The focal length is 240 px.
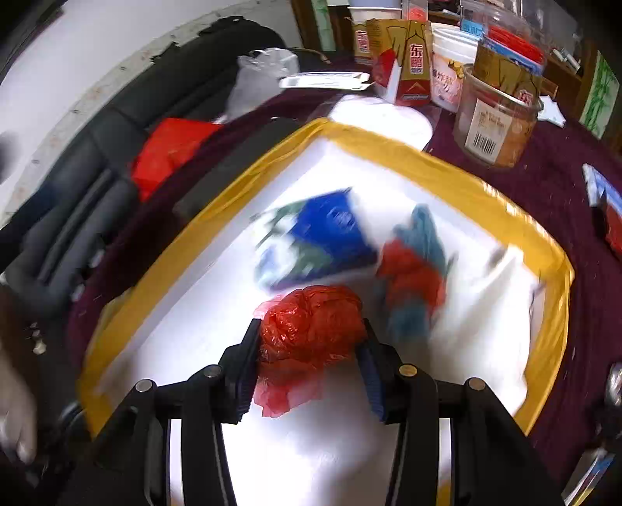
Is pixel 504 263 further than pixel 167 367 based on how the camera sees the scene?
No

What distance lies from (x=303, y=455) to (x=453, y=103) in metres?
0.353

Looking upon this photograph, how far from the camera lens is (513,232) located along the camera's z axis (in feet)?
0.366

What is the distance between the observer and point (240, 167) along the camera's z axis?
21.3 cm

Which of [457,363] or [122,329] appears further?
[122,329]

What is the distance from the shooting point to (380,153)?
0.156m

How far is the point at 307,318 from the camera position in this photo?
102 millimetres

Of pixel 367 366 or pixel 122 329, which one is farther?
pixel 122 329

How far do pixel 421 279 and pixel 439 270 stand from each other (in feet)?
0.040

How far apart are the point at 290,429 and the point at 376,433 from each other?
0.159 ft

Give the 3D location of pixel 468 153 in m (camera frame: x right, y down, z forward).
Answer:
(0.154, -0.106, 0.177)

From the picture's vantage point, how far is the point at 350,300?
10.8cm

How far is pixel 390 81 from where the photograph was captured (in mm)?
201

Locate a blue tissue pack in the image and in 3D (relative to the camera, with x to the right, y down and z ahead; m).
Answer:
(323, 241), at (0.008, -0.012, 0.136)

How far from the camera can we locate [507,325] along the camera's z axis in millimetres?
96

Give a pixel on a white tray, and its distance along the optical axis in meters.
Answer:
[439,175], 0.135 meters

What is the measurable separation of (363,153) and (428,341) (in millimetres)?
138

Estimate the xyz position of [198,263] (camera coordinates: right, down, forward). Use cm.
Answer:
(-8.1, 0.1, 16.3)

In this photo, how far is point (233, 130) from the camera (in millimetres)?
248

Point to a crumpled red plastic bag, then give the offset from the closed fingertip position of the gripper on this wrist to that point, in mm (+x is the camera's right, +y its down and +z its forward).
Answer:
(311,322), offset (0, -11, -29)
